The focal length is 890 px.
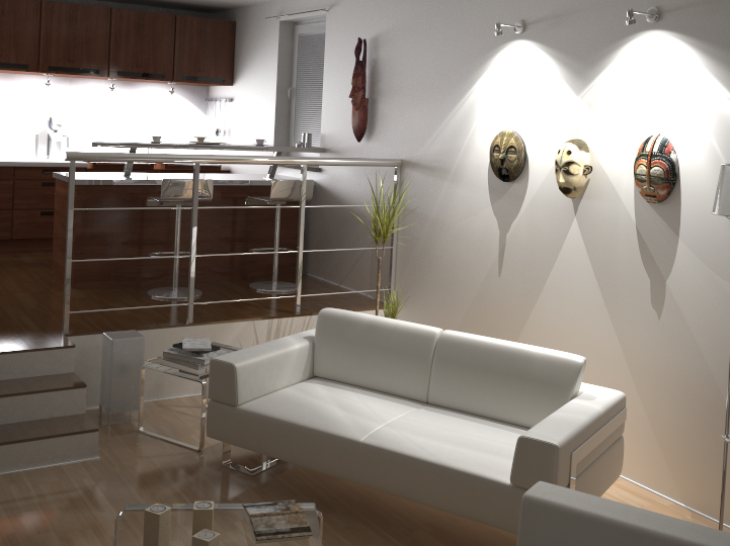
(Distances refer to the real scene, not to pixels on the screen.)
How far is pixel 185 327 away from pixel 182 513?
2.18 metres

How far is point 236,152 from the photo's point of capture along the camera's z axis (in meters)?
8.58

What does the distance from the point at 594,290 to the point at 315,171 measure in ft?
9.99

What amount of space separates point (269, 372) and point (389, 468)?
911 millimetres

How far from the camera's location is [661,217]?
4.39 m

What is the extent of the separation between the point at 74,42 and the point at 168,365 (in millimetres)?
4105

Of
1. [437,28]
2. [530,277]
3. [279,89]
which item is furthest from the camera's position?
[279,89]

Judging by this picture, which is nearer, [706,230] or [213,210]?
[706,230]

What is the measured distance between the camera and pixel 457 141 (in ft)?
18.7

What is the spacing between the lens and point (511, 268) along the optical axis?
5.34 m

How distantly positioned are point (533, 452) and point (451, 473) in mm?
384

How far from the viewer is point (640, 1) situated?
4.37 m

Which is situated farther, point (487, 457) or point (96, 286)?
point (96, 286)

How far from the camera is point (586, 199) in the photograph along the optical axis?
4.79 meters

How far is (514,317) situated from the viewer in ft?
17.5

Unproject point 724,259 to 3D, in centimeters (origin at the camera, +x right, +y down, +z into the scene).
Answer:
(165, -7, 411)

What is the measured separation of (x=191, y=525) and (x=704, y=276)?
253cm

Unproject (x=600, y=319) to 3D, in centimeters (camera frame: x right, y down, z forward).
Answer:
(125, 24, 478)

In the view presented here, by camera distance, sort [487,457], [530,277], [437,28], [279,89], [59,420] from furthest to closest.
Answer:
[279,89], [437,28], [530,277], [59,420], [487,457]

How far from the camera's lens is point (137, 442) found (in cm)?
486

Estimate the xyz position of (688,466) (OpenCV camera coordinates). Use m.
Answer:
(1.54, 0.90, 4.39)

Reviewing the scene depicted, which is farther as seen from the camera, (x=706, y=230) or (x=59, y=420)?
(x=59, y=420)

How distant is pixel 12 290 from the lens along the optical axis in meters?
6.26
